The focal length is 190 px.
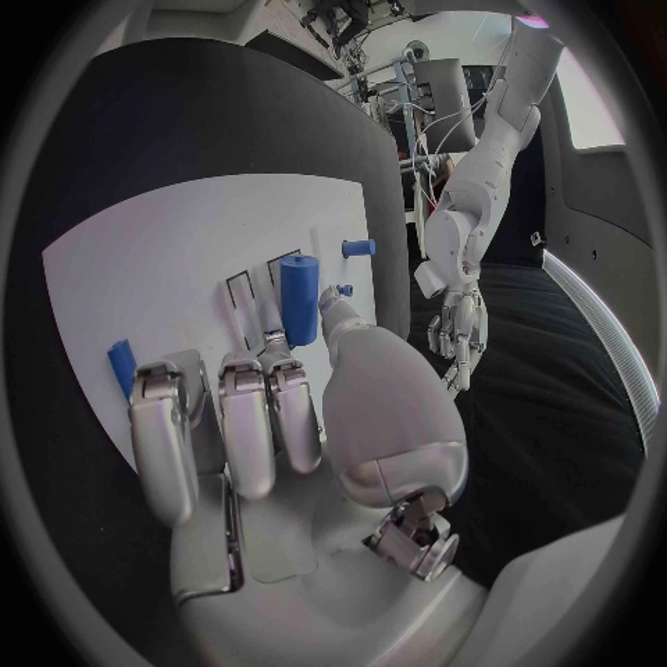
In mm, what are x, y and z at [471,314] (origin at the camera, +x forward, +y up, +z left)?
(256, 23, -237)

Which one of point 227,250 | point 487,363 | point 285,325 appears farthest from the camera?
point 487,363

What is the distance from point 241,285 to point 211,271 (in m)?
0.026

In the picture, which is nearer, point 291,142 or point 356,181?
point 291,142

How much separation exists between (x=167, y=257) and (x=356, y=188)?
11.10 inches

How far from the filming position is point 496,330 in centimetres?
94.2

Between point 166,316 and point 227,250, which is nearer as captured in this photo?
point 166,316

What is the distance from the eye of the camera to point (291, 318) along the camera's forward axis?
153mm

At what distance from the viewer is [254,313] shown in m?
0.150

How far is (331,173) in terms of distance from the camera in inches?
8.75

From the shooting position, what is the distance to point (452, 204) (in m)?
0.270

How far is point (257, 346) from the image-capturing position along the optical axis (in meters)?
0.154

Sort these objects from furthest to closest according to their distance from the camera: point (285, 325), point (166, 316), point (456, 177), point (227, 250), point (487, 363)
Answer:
point (487, 363)
point (456, 177)
point (285, 325)
point (227, 250)
point (166, 316)

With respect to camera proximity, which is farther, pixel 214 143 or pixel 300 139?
pixel 300 139

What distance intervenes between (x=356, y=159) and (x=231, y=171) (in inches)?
9.71

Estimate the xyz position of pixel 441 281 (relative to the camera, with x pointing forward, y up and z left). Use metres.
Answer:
(0.281, 0.070, -0.193)

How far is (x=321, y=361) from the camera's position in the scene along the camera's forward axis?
0.232 meters

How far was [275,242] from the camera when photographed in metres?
0.160

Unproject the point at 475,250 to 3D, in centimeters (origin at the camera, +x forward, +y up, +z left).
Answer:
(22.8, 10.2, -23.0)

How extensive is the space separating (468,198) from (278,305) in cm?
33.7

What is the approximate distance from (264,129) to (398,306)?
473mm

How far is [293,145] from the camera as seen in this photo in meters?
0.166
